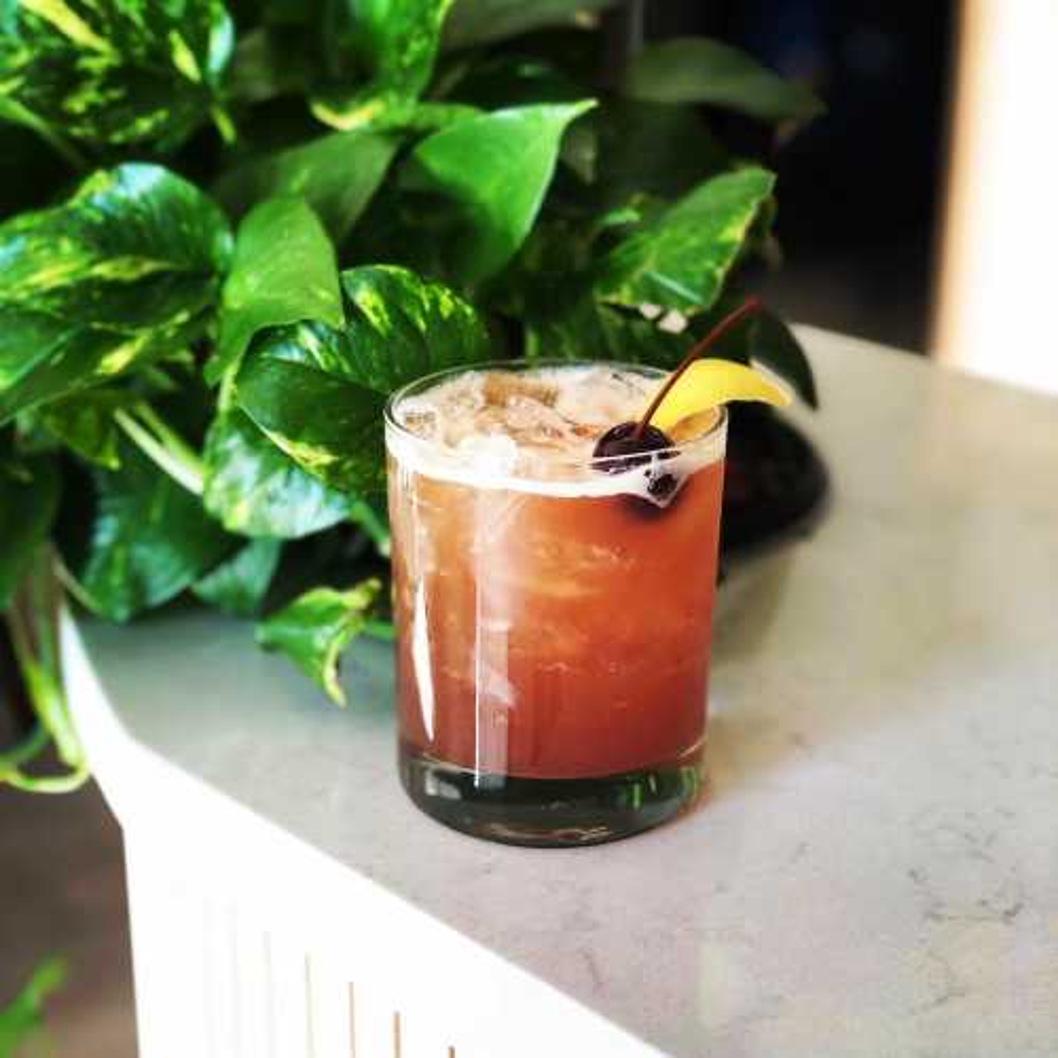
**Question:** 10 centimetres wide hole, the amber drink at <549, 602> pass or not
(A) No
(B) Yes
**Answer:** B

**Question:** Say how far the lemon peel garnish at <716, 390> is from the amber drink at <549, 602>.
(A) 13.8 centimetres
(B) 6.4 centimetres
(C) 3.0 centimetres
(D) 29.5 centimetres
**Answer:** B

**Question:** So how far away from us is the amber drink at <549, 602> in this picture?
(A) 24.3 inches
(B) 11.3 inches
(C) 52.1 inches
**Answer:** A

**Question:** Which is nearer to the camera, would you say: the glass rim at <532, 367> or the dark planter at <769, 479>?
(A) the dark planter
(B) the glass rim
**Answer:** B

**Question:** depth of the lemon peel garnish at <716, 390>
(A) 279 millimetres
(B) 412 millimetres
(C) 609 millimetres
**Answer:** C

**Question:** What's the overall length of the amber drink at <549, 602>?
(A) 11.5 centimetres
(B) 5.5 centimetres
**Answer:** A

